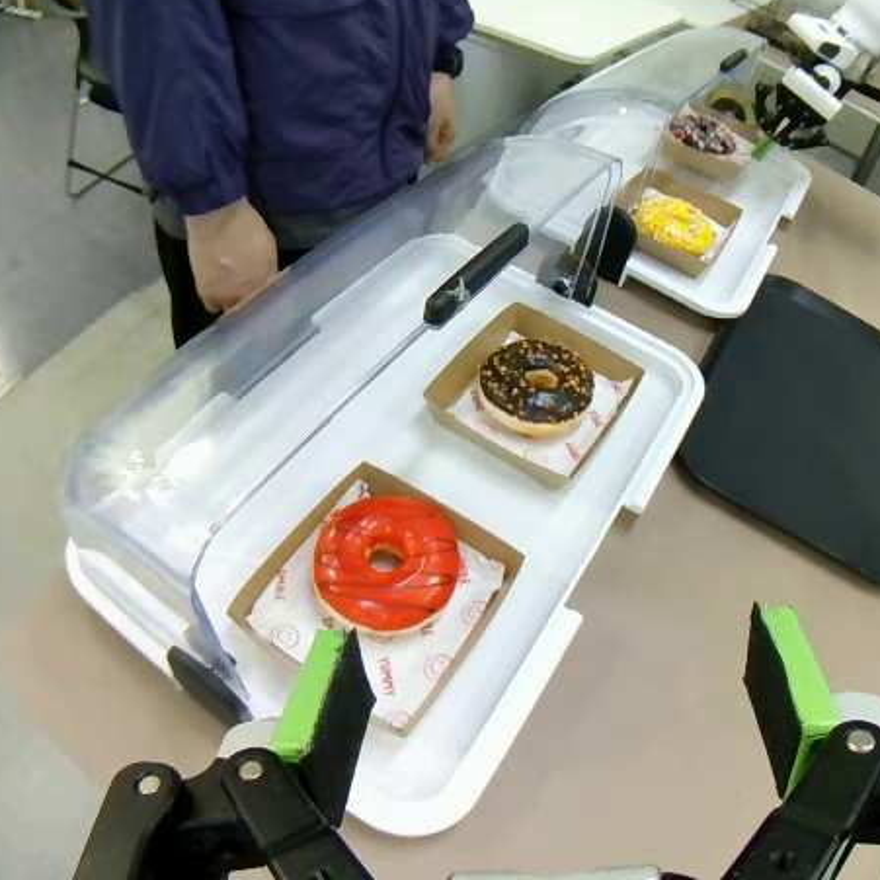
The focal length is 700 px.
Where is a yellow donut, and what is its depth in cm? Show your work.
Location: (670, 221)
Endpoints: (638, 208), (715, 237)
Apparent span = √((715 - 638)² + (237 - 208)²) = 82 px
Real span ≈ 9.1 cm
Distance = focal length · real span / apparent span = 700 · 9.1 / 82 = 77.7 cm
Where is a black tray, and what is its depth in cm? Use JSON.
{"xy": [814, 432], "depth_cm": 63.2}
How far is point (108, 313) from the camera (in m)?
1.636
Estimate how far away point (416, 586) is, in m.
0.417
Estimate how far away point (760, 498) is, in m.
0.568
